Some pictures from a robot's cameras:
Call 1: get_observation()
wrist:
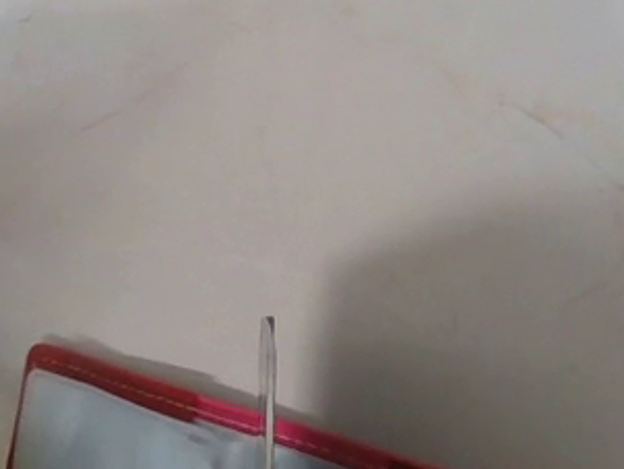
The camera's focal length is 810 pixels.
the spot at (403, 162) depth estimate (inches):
5.6
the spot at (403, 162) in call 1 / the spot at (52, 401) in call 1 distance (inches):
4.0
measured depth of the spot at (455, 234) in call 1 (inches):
5.2
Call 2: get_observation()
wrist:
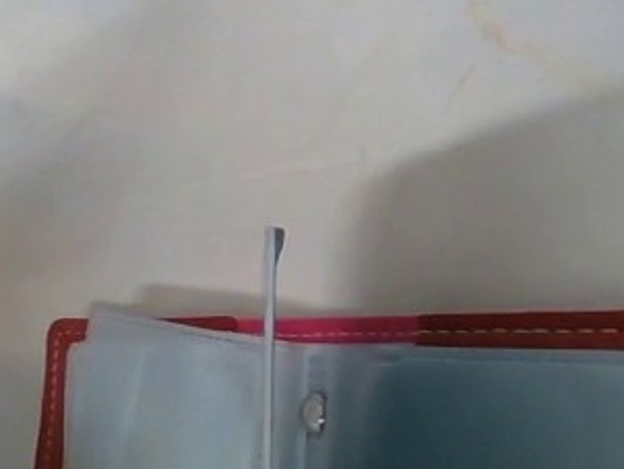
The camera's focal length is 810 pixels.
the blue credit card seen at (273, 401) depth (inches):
5.1
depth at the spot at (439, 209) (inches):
5.0
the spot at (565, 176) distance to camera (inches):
4.4
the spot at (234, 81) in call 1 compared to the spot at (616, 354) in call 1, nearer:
spot at (616, 354) in call 1
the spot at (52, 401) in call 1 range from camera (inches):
7.2
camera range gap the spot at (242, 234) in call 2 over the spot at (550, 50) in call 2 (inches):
1.6
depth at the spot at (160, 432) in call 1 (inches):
6.4
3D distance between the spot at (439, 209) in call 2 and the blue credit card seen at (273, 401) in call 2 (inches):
1.6
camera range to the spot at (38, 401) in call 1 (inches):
7.3
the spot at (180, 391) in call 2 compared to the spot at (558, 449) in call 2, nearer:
spot at (558, 449) in call 2
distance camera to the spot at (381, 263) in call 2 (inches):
5.2
